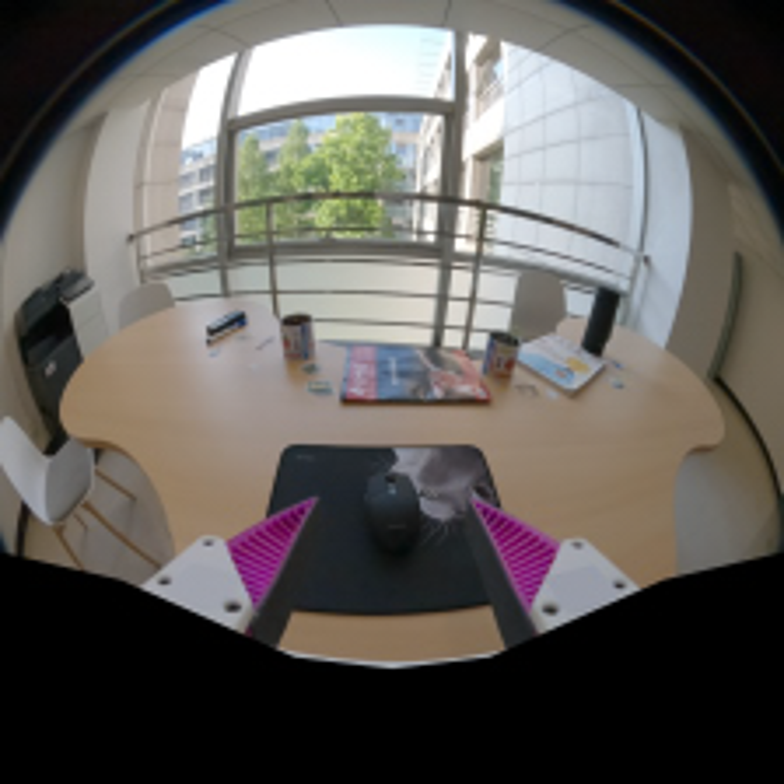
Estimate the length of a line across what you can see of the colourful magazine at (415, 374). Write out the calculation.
Actual size ≈ 25.9 cm
Endpoints: (348, 374), (474, 374)
Size in pixels = 474 − 348 = 126 px
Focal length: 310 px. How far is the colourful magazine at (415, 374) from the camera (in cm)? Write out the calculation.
Distance from the camera = focal length × actual size / size in pixels = 310 × 25.9 / 126 = 63.7 cm
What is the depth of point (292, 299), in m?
1.921
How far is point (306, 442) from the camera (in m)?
0.449
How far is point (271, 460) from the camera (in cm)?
41.4
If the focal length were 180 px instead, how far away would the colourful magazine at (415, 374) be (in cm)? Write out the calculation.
Distance from the camera = focal length × actual size / size in pixels = 180 × 25.9 / 126 = 37.0 cm
